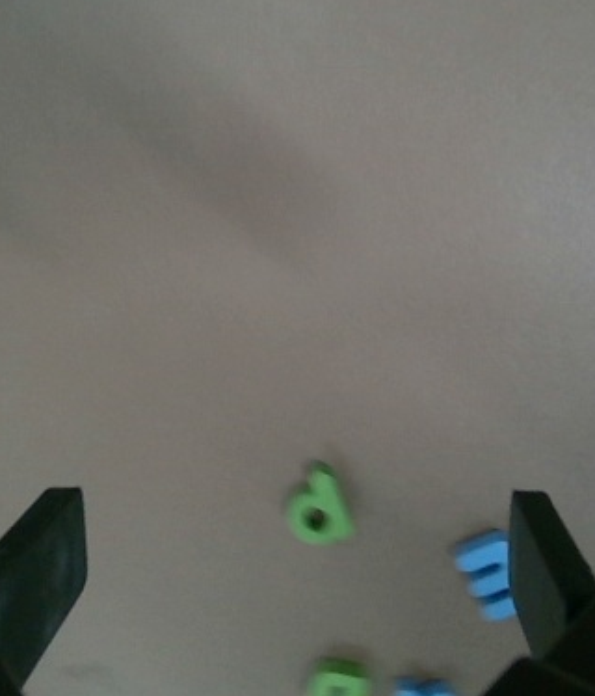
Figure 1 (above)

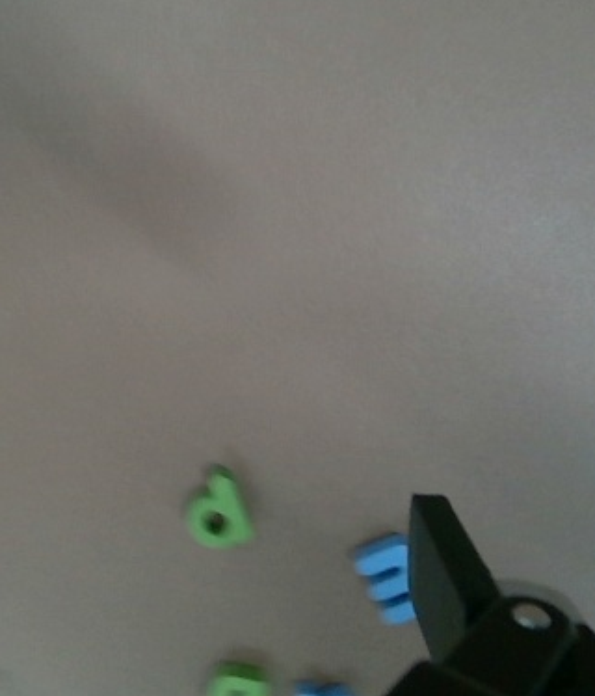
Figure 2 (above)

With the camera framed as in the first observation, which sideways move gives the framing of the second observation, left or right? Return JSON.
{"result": "right"}
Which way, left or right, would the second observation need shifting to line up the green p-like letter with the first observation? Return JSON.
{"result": "right"}
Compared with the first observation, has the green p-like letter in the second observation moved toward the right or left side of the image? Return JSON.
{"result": "left"}
